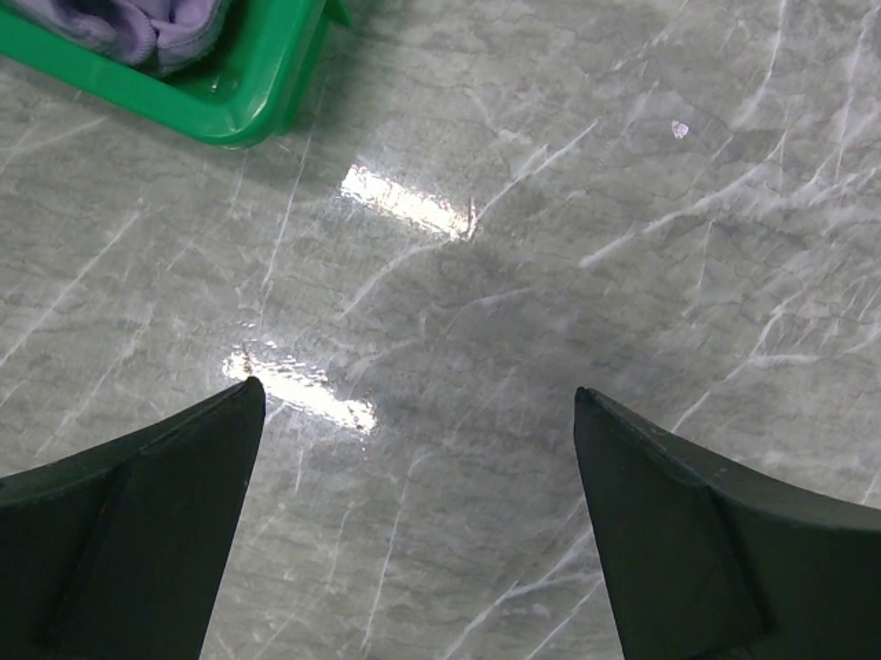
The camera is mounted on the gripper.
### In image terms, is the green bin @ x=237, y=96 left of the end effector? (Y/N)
Y

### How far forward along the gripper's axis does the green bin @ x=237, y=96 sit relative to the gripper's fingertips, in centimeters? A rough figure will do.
About 7 cm

